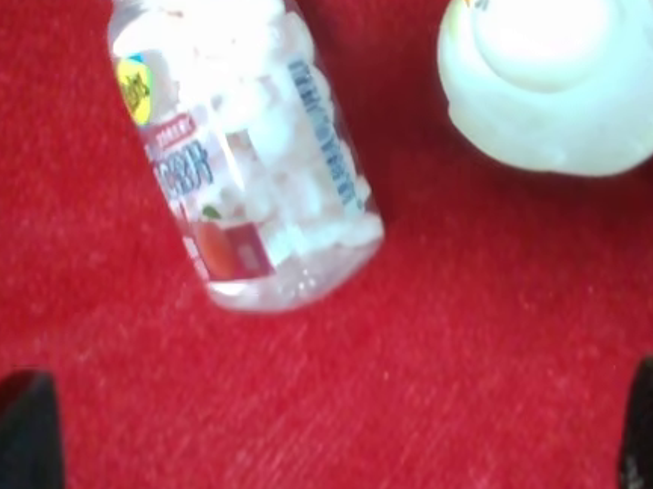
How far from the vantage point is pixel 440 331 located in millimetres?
214

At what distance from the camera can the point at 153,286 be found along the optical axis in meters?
0.208

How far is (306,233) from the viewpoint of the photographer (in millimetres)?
177

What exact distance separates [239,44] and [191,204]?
32 millimetres

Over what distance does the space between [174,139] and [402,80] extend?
0.056 m

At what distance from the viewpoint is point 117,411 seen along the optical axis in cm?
21.6

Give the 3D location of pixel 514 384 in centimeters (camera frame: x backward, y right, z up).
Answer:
(-21.7, 4.4, -3.2)

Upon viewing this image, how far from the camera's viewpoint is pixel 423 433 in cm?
21.9

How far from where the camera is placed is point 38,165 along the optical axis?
200 millimetres

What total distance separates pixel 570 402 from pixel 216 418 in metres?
0.082

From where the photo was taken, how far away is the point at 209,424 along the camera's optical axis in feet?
0.712

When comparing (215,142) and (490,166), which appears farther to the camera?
(490,166)

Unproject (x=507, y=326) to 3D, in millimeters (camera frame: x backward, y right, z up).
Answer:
(-214, 41, -19)

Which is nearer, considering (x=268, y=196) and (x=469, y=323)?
(x=268, y=196)

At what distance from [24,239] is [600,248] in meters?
0.129

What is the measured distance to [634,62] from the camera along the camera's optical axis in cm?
17.6

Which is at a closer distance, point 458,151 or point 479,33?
point 479,33
